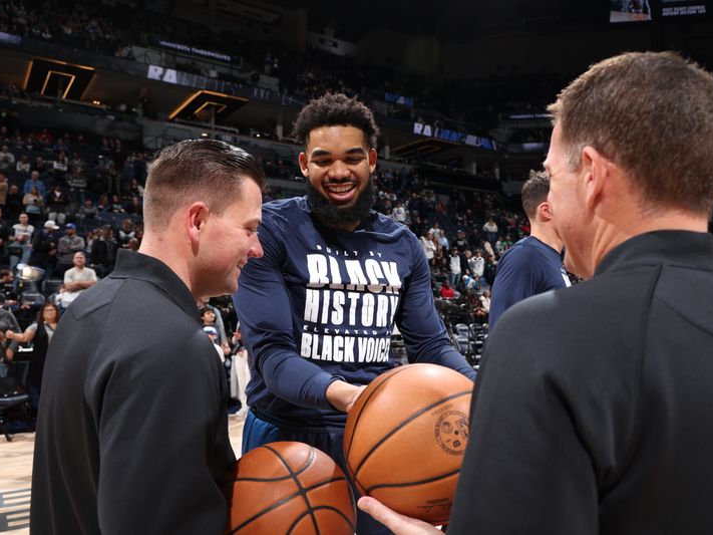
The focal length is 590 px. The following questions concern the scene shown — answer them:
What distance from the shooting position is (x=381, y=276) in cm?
203

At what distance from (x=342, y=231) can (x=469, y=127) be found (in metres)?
26.3

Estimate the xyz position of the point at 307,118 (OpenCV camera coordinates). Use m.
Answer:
(-0.18, -0.54, 2.14)

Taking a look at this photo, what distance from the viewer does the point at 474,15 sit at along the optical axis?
29709mm

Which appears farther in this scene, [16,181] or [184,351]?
[16,181]

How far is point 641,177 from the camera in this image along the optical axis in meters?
0.79

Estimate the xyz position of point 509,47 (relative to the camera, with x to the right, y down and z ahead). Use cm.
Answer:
(801, -1146, 3077)

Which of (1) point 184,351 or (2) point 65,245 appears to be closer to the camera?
(1) point 184,351

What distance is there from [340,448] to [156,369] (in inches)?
40.9

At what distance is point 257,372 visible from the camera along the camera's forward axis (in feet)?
6.48

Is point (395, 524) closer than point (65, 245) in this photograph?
Yes

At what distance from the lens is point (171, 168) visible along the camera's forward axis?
1.39m

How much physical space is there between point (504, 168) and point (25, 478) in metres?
27.8

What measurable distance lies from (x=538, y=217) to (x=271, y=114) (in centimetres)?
2018

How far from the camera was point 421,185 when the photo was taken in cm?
2364

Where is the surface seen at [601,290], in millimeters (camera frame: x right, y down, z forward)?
(299, 28, 721)

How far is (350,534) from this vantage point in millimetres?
1388

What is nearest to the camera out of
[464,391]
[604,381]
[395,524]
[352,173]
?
[604,381]

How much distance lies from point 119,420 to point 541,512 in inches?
27.8

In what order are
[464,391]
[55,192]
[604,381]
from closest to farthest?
[604,381], [464,391], [55,192]

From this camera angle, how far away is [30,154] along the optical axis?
1382 centimetres

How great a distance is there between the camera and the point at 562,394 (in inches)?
26.1

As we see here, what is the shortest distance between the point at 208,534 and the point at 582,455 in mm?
727
